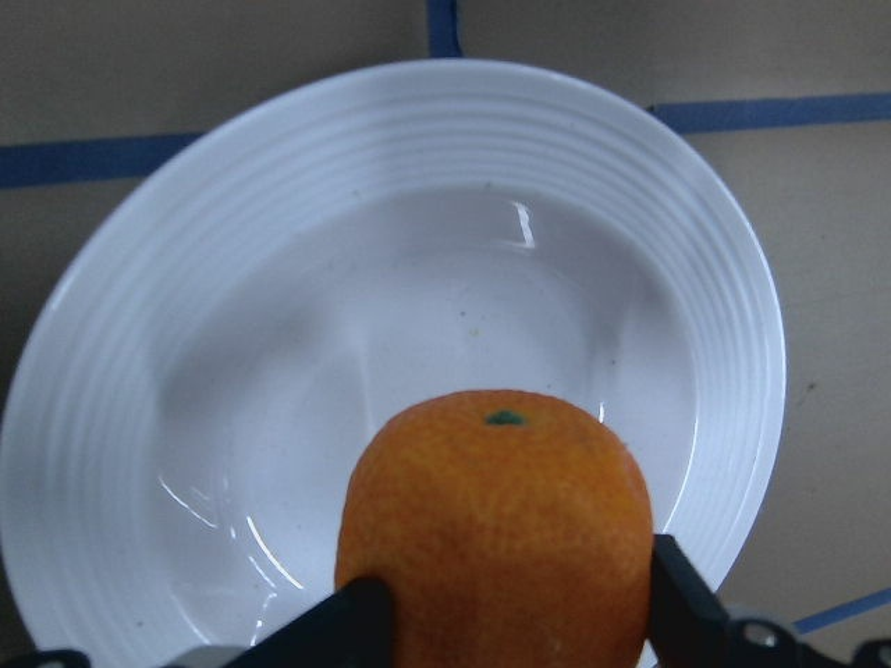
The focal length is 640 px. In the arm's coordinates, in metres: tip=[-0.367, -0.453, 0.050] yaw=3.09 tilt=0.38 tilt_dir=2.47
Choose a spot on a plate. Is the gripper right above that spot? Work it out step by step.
Plate: at (404, 233)
Where the gripper would land: (434, 462)
Offset right in the picture ≈ -0.013 m
Offset up in the picture ≈ 0.078 m
Picture right, in the arm's axes = (cos(yaw), sin(yaw)) = (cos(3.09), sin(3.09)) = (-0.999, 0.052)
Picture up, in the arm's axes = (-sin(yaw), cos(yaw)) = (-0.052, -0.999)
Move = offset right × picture right + offset up × picture up = -0.013 × (-0.999, 0.052) + 0.078 × (-0.052, -0.999) = (0.009, -0.079) m
Goal = tip + move = (-0.367, -0.453) + (0.009, -0.079) = (-0.358, -0.532) m
Length of the move = √(0.009² + (-0.079)²) = 0.080 m
Lined up (within 0.02 m)? 0.080 ≥ 0.02, so no
